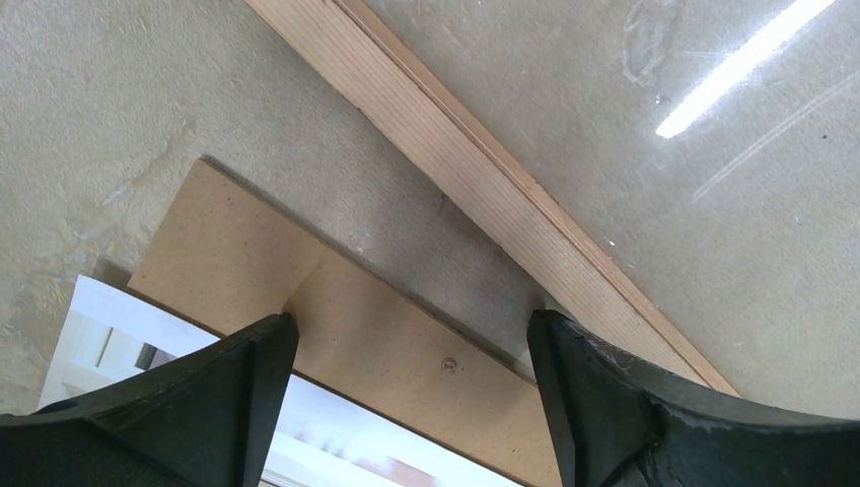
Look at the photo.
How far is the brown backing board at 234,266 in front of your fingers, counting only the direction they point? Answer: 12 millimeters.
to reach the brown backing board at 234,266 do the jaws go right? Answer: Nope.
